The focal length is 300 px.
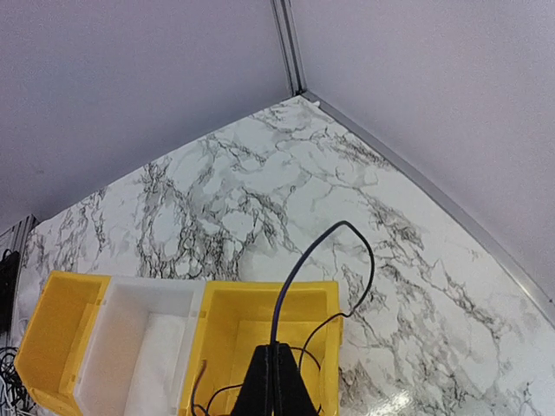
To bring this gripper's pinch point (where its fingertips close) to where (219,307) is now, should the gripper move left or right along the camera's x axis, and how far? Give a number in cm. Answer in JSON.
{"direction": "left", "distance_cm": 4.8}

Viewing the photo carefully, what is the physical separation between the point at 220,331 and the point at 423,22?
399mm

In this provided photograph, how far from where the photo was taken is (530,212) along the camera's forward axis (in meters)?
0.242

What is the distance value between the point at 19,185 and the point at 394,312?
2.547ft

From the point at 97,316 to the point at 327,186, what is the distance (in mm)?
340

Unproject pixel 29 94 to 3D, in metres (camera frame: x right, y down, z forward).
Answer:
(-0.481, -0.222, 0.435)

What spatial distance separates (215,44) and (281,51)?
15.2 cm

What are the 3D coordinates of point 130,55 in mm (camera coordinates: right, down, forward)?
(-273, -295, 490)

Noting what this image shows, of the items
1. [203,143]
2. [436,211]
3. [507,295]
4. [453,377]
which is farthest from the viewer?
[203,143]

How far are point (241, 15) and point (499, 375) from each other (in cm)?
70.9

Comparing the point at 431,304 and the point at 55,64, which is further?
the point at 55,64

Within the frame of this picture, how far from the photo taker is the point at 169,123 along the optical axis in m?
0.617

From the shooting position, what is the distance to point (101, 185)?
0.633 meters

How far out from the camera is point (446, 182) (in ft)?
1.204

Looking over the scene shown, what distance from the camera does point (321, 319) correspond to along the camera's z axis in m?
0.288

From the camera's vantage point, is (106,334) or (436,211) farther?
(436,211)

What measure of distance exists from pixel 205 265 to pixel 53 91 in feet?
1.545

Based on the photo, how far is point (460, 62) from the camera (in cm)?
25.5

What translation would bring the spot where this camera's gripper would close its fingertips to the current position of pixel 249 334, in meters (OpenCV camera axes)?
(-0.023, 0.085, 0.203)

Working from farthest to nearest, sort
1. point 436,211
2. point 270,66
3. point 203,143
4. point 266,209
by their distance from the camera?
point 270,66 → point 203,143 → point 266,209 → point 436,211

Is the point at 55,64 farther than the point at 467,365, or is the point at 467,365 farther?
the point at 55,64

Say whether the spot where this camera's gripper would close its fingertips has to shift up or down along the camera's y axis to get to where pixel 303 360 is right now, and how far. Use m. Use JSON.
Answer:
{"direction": "down", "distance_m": 0.101}

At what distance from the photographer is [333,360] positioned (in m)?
0.198

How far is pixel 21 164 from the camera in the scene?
50.6 cm

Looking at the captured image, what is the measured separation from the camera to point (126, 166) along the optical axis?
0.633m

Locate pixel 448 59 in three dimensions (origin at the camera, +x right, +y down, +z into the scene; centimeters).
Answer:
(20.1, -16.5, 26.8)

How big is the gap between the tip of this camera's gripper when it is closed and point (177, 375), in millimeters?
165
